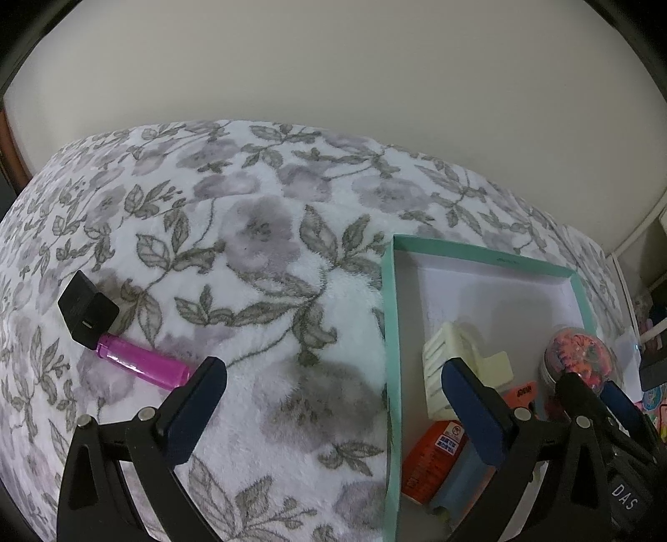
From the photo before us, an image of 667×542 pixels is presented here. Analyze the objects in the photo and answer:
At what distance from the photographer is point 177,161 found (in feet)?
0.764

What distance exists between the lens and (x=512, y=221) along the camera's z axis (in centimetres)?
24.6

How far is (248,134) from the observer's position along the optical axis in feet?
0.865

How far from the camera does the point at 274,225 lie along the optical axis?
19.1 centimetres

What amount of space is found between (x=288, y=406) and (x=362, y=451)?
5.1cm

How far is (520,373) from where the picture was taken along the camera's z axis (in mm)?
154

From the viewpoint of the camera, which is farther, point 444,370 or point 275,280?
point 275,280

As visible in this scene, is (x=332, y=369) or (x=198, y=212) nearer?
(x=332, y=369)

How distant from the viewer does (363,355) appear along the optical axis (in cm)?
15.5

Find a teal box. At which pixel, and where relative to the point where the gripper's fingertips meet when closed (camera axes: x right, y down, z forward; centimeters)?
[390, 334], offset (3.5, -0.7, 1.7)

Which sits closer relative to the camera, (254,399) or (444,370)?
(444,370)

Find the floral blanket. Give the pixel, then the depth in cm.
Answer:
(267, 258), 18.1 cm

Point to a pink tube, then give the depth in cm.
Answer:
(142, 362), 12.5 cm

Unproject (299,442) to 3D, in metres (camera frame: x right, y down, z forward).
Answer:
(-0.019, 0.088, 0.125)

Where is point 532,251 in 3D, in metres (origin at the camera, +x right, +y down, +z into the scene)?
(0.230, -0.041, 0.227)

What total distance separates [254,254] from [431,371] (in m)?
0.143

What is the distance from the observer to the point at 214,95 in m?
0.267

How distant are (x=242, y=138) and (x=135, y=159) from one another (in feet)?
0.525

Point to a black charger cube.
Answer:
(88, 311)

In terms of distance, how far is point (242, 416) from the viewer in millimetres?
128

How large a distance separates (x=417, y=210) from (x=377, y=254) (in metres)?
0.072
